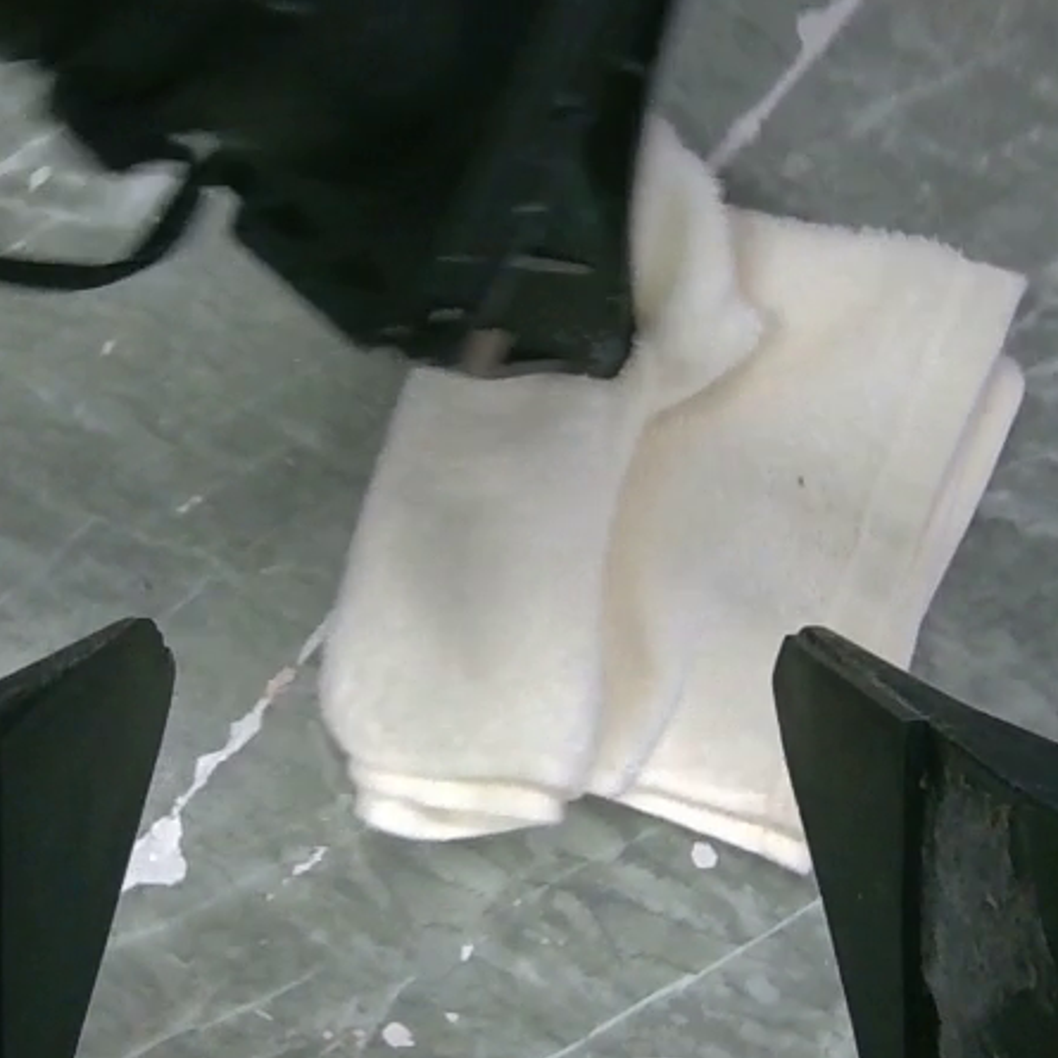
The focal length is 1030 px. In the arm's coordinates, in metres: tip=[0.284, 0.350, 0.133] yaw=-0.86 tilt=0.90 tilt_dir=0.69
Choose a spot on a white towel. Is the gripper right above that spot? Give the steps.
White towel: at (635, 521)
Spot straight below the gripper: (476, 617)
Offset right in the picture ≈ 0.039 m
Offset up in the picture ≈ 0.023 m
Picture right, in the arm's axes = (cos(yaw), sin(yaw)) = (cos(-0.86), sin(-0.86)) = (0.652, -0.758)
Picture up, in the arm's axes = (-sin(yaw), cos(yaw)) = (0.758, 0.652)
Move = offset right × picture right + offset up × picture up = 0.039 × (0.652, -0.758) + 0.023 × (0.758, 0.652) = (0.043, -0.015) m
Target = tip + move = (0.284, 0.350) + (0.043, -0.015) = (0.327, 0.335) m
Length of the move = √(0.043² + (-0.015)²) = 0.046 m
Lined up (within 0.02 m)? 0.046 ≥ 0.02, so no
